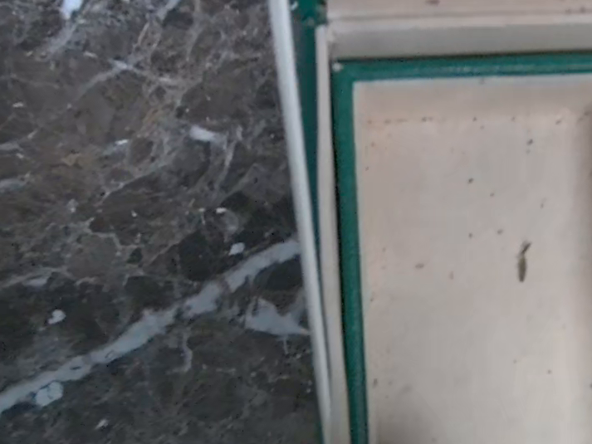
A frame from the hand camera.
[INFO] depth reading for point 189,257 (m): 0.175
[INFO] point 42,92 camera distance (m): 0.190
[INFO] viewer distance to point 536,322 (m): 0.120
